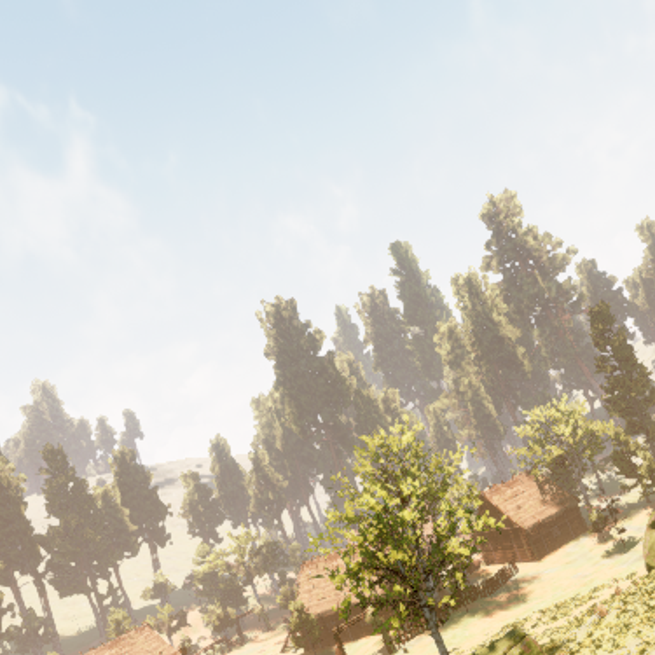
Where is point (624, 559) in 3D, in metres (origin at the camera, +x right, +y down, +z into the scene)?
(21.18, 16.49, 35.06)

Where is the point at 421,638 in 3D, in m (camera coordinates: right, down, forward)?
(7.08, 23.06, 38.19)

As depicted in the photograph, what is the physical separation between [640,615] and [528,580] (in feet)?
96.1

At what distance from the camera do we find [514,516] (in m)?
52.1

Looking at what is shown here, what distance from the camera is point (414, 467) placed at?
139 ft

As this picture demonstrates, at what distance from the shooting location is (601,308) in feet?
213

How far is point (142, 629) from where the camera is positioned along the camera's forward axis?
62505 millimetres

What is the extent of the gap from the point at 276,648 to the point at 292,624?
12.5 meters

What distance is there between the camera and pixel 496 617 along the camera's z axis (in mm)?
35660

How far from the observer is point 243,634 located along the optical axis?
76.4 meters

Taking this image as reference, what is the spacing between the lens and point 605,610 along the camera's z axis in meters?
20.5

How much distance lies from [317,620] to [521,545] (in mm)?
21172

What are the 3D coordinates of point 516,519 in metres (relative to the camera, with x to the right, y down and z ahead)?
(19.08, 19.29, 51.66)

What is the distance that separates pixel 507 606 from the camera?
1491 inches

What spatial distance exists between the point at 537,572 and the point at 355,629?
17938 millimetres

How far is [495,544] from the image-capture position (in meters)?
55.0

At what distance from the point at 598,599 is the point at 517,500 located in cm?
2535
